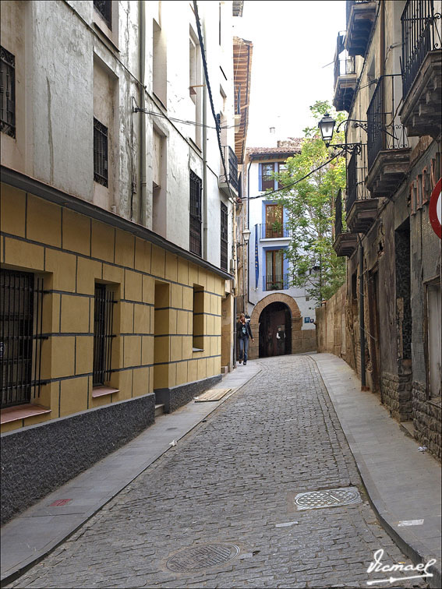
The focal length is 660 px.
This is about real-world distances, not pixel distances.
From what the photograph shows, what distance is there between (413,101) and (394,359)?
5145 millimetres

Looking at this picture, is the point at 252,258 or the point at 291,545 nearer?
the point at 291,545

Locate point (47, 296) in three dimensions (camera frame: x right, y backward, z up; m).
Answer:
(-2.09, -7.96, -0.02)

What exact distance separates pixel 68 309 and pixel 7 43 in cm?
320

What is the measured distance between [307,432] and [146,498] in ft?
12.0

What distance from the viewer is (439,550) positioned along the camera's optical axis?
4.57 metres

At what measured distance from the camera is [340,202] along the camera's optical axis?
1773cm

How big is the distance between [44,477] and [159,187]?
7.07m

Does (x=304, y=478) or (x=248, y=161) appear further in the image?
(x=248, y=161)

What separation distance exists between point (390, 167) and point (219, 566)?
6.02 metres

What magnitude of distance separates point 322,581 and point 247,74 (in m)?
22.2

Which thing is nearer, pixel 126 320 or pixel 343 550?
pixel 343 550

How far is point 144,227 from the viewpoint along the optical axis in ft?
36.2

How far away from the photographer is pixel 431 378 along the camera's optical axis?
8.08 meters

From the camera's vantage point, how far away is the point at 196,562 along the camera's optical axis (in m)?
5.32

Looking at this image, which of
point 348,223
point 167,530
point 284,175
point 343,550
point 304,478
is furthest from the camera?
point 284,175

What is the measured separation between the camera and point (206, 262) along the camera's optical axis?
15.8 meters

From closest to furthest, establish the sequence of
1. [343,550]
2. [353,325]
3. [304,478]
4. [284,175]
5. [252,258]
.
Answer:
[343,550] → [304,478] → [353,325] → [284,175] → [252,258]

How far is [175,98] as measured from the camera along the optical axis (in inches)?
545

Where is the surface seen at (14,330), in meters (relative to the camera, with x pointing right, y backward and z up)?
(-2.32, -7.41, -0.41)

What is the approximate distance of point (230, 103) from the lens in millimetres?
21188

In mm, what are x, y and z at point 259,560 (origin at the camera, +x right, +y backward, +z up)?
(300, -5199, -2094)

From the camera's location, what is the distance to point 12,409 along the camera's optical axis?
7309 mm
